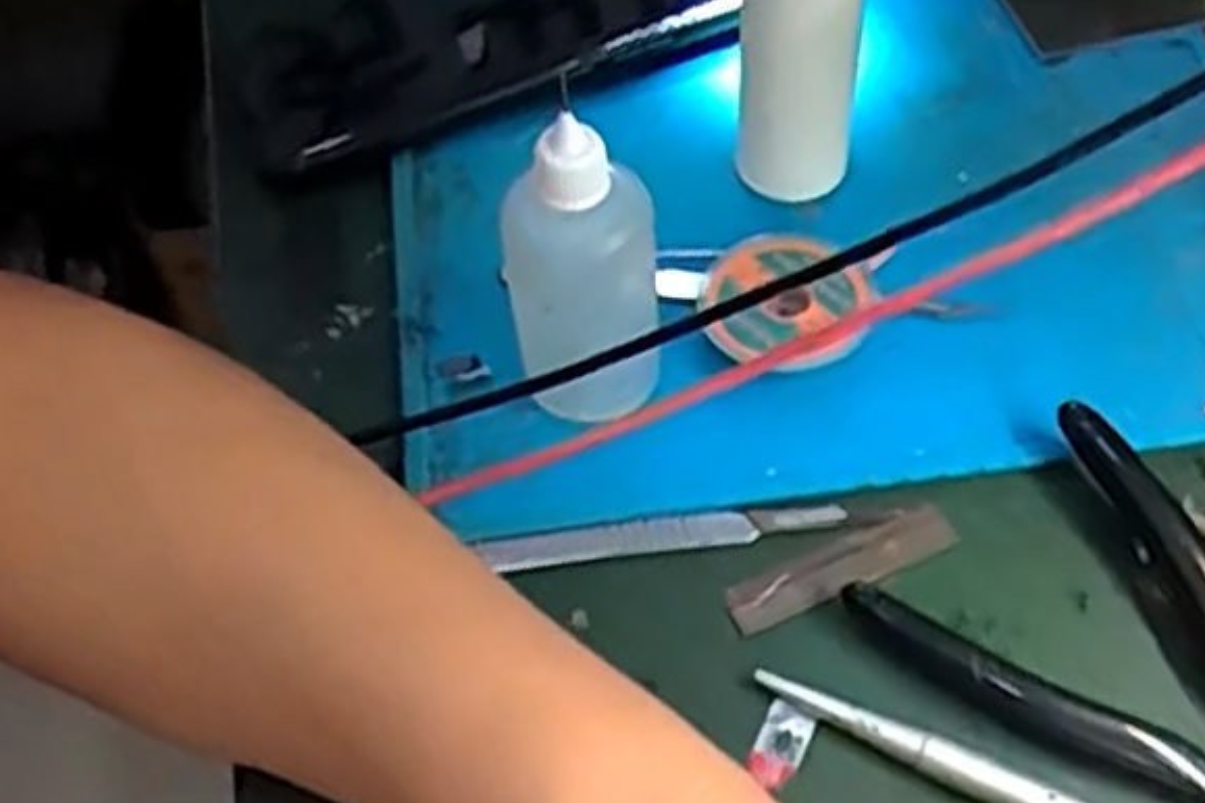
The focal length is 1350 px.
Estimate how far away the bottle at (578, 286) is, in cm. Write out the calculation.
Edge pixels: (569, 111), (582, 423)
Actual span ≈ 7.1 cm
Span in pixels = √((582 − 569)² + (423 − 111)²) = 312 px
Distance = focal length × actual span ÷ span in pixels = 1350 × 7.1 ÷ 312 = 30.7 cm
